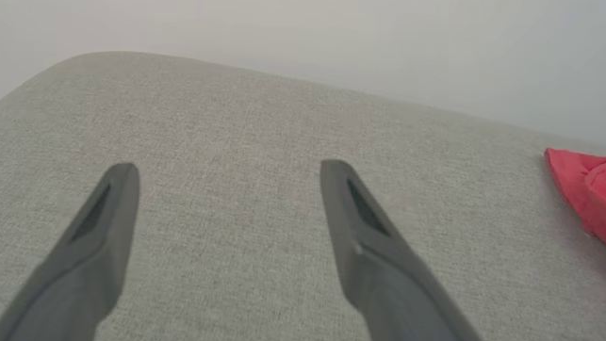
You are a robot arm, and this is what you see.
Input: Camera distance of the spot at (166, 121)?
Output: 36 cm.
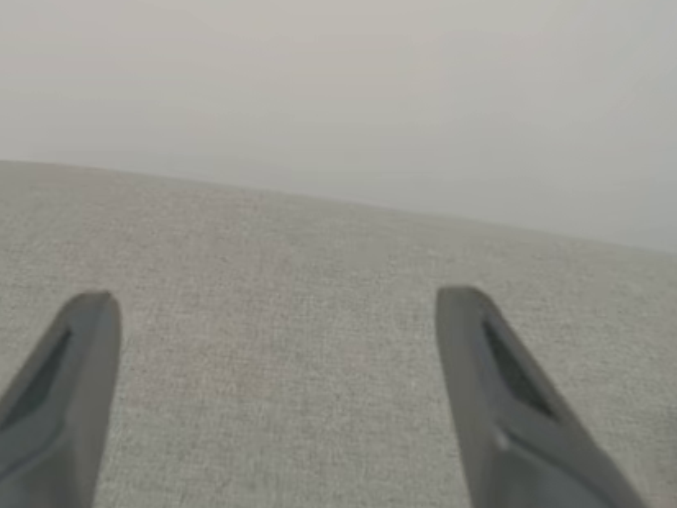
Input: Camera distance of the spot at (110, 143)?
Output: 70 cm.
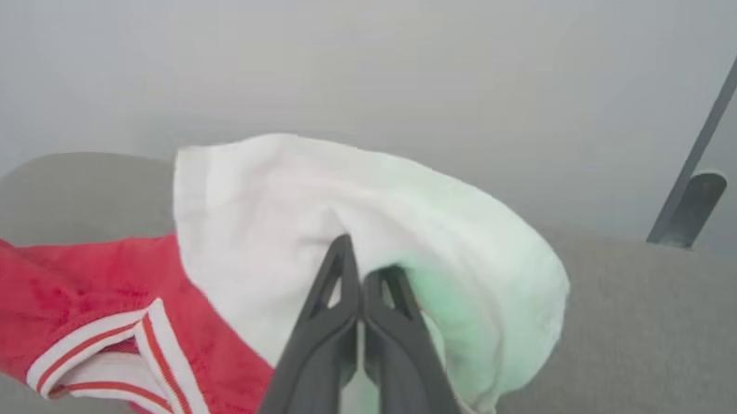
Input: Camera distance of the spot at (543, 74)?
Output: 51 cm.
